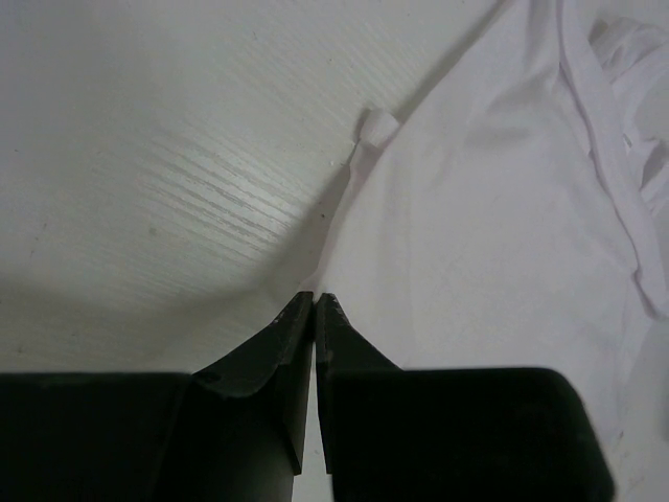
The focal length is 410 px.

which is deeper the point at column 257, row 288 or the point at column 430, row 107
the point at column 430, row 107
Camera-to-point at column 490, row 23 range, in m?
approximately 0.218 meters
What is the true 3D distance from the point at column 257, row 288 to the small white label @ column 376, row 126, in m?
approximately 0.089 meters
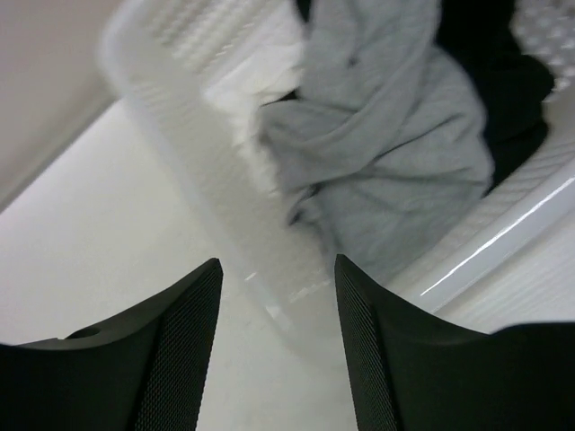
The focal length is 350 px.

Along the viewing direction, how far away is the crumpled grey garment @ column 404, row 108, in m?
approximately 0.233 meters
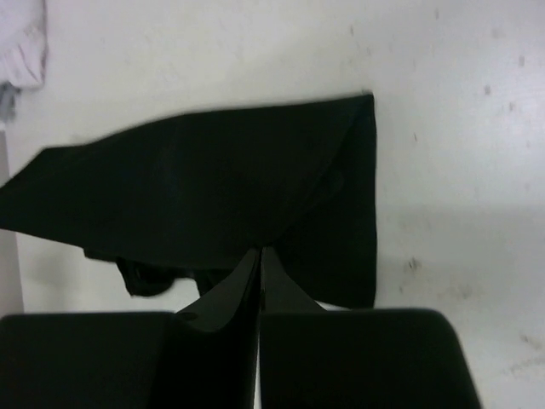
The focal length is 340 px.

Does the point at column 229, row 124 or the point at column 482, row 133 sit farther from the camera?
the point at column 229, row 124
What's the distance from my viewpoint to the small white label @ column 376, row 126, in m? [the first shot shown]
approximately 0.181 meters
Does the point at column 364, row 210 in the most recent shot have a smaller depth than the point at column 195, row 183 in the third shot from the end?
no
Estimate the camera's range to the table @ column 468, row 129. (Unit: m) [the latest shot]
approximately 0.189 meters
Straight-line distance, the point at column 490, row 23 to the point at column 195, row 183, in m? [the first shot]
approximately 0.184 meters
